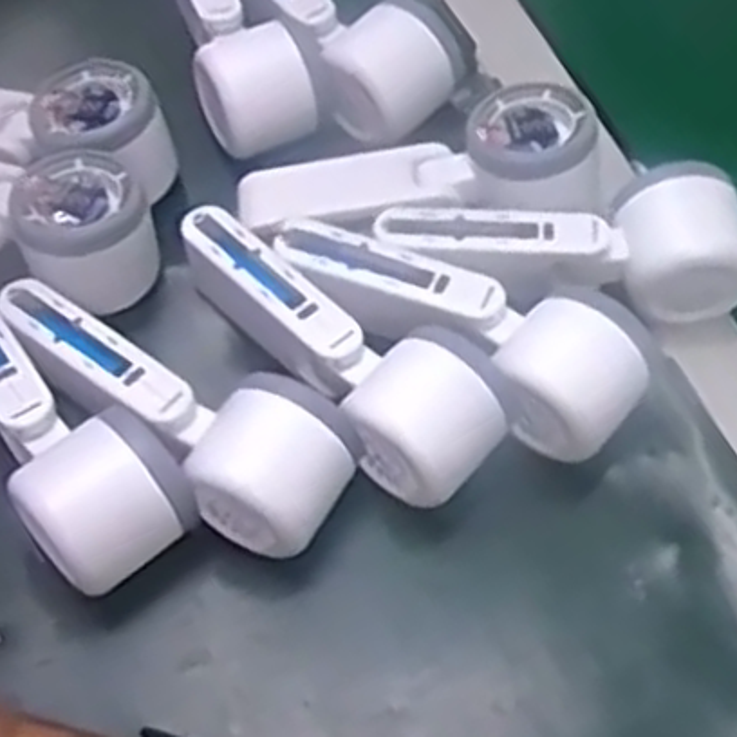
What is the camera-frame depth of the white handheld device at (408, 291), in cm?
53.2
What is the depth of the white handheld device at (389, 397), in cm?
53.3
